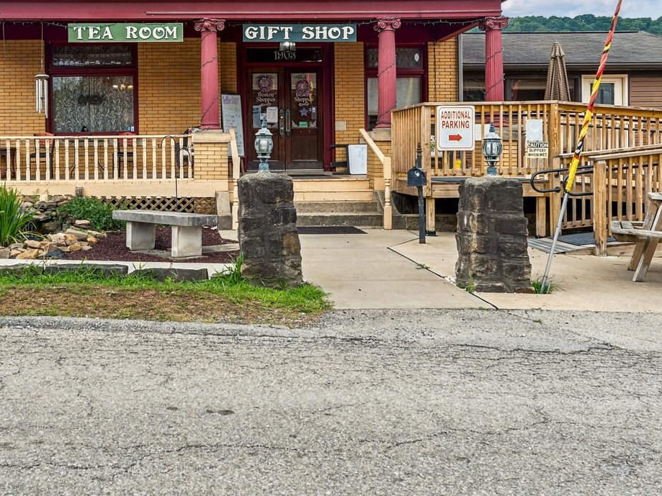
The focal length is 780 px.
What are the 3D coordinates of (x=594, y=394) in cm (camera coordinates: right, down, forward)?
(150, 83, 497)

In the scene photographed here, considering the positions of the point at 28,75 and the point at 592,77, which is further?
the point at 592,77

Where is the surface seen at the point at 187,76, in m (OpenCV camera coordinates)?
(-3.19, -3.82, 16.92)

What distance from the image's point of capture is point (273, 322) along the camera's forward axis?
639 centimetres

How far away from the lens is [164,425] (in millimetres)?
4002

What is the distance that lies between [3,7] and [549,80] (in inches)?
428

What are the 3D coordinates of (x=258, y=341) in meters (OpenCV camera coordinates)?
(-0.55, 0.68, 5.91)

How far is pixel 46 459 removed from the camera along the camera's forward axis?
349 centimetres

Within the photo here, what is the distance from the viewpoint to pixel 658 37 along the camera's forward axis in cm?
2636

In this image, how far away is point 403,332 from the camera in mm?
6320

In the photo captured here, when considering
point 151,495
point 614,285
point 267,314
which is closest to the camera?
point 151,495

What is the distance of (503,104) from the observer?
13671mm

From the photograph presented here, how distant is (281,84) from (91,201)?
6.68 meters

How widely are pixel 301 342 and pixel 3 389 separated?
2.25 meters

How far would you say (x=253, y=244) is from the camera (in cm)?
765

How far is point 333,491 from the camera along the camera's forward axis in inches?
133

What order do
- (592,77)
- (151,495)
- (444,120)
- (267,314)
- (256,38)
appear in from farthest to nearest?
(592,77) → (256,38) → (444,120) → (267,314) → (151,495)

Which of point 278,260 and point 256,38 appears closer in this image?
point 278,260

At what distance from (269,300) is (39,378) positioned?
2.70 m

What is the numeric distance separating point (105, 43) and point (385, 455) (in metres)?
14.7

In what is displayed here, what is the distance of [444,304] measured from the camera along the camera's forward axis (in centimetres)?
746

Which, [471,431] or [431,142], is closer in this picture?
[471,431]

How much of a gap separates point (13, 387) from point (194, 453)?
1442mm
